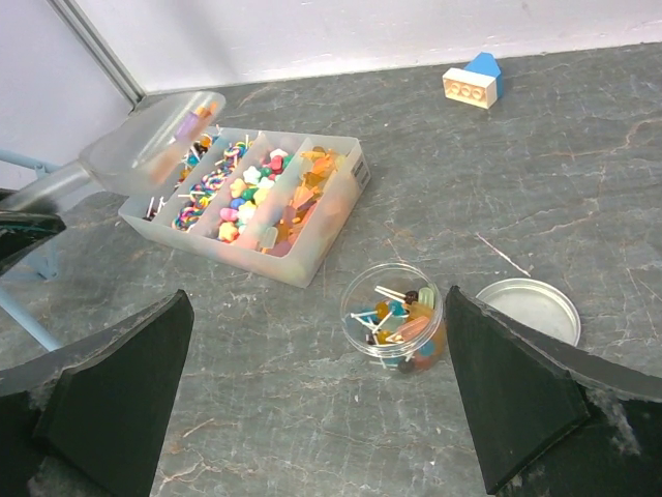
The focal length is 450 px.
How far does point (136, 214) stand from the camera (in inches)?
23.46

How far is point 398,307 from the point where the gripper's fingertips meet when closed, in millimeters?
261

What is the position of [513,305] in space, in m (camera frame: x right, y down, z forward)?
(0.156, 0.049, 0.384)

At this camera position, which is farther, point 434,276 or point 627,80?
point 627,80

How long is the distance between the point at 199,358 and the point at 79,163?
23.3cm

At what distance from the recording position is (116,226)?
659 mm

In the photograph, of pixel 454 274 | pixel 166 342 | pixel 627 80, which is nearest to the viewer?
pixel 166 342

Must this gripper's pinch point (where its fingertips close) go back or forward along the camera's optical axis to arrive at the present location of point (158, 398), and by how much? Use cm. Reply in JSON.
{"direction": "back", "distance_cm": 3.2}

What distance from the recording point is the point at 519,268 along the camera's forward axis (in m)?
0.40

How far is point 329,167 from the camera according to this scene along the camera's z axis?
518 millimetres

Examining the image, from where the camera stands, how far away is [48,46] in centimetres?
79.2

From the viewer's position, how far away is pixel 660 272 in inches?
14.21

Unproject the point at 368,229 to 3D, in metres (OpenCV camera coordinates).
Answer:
(0.041, -0.021, 0.491)

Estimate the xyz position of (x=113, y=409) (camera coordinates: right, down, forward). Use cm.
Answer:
(-4.6, 3.4, 9.2)

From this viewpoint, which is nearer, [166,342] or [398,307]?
[166,342]

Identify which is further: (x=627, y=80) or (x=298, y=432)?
(x=627, y=80)

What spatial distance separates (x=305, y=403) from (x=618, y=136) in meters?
0.40

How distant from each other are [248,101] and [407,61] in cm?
26.4

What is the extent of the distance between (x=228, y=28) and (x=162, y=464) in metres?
0.66

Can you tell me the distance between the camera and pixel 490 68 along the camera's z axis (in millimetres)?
532

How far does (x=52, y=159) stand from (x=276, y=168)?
52.9cm

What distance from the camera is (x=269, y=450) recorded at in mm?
380

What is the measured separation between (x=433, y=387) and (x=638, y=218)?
0.23 meters

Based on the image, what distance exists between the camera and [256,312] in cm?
47.4

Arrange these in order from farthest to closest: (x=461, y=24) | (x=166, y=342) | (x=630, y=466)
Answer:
(x=461, y=24), (x=166, y=342), (x=630, y=466)

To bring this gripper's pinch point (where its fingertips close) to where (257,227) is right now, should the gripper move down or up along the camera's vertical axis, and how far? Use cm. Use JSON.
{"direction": "up", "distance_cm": 4.1}

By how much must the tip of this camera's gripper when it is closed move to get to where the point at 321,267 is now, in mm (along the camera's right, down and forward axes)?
(-6, 3, 332)
